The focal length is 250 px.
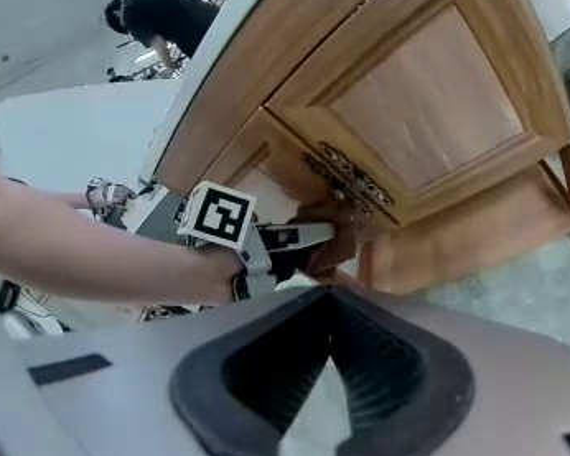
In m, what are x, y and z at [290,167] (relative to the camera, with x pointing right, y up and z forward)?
(0.006, 0.081, 0.326)

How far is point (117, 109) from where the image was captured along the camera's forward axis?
3.637 m

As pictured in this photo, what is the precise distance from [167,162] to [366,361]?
1.339ft

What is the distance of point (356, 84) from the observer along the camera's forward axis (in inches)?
8.33

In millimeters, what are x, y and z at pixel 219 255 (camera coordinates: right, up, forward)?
(-74, -33, 292)

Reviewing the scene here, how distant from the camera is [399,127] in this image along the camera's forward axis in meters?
0.236

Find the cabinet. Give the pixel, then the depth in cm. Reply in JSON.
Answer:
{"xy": [420, 99], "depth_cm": 20.2}

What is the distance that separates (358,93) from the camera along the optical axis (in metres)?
0.219

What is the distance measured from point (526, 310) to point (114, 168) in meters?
4.301

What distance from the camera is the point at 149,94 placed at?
4.121 metres

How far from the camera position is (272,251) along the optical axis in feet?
1.039

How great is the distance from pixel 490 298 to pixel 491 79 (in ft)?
1.739

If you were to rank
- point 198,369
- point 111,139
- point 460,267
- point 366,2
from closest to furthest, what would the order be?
point 198,369 < point 366,2 < point 460,267 < point 111,139

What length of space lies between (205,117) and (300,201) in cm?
18.1

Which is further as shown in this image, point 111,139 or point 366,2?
point 111,139

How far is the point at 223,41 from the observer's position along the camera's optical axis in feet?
0.693

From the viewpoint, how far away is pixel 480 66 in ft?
0.496

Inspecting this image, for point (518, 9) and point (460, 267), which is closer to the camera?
point (518, 9)
